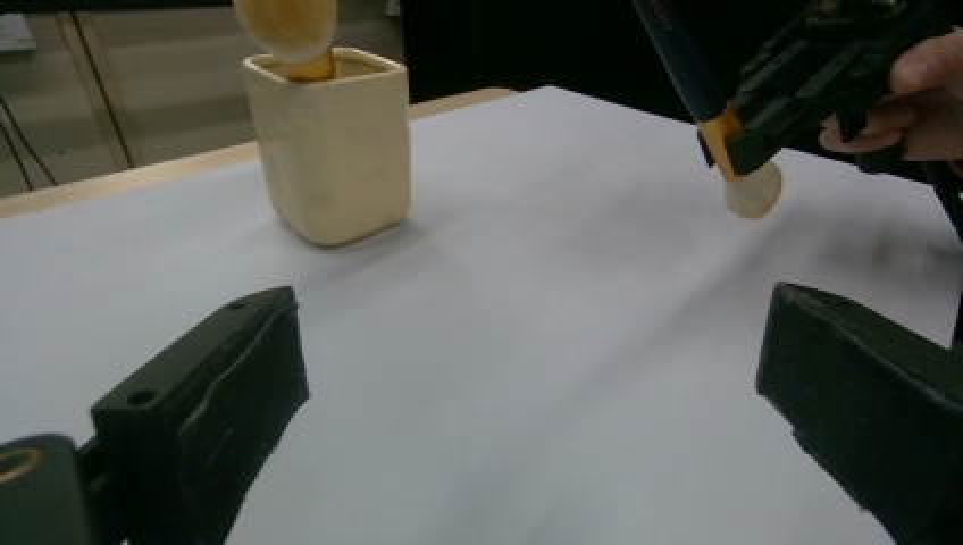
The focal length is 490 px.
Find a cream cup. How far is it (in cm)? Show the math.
Position in the image: (328, 146)
Endpoints: (324, 58), (340, 244)
Apparent span = √((340 − 324)² + (244 − 58)²) = 187 px
Actual span ≈ 11.4 cm
Distance = focal length × actual span / apparent span = 490 × 11.4 / 187 = 29.9 cm
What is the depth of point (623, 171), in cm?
46.6
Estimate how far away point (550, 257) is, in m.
0.336
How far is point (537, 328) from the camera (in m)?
0.276
